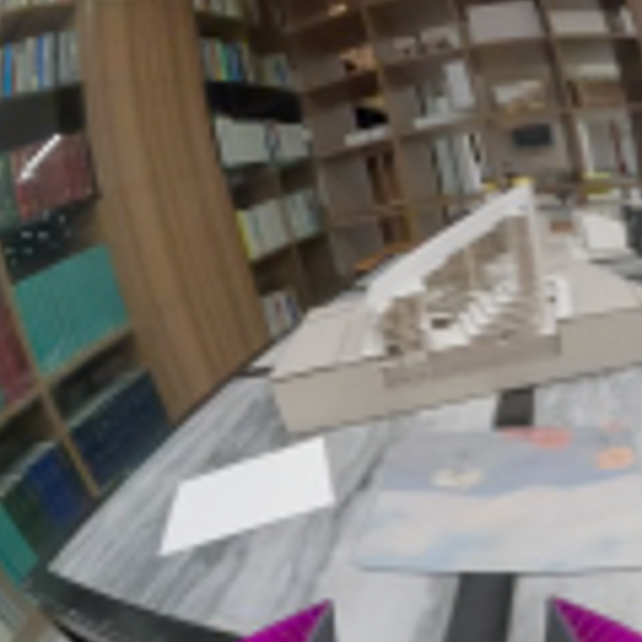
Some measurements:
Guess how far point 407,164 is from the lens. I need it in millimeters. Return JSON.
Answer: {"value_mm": 2945}
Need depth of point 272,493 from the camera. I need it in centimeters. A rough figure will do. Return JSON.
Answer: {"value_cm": 51}
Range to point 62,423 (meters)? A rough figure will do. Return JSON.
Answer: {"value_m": 1.22}
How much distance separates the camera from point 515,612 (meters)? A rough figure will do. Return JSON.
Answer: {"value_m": 0.26}
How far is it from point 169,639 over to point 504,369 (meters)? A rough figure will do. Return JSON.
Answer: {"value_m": 0.49}
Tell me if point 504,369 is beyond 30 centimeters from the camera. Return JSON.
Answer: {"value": true}
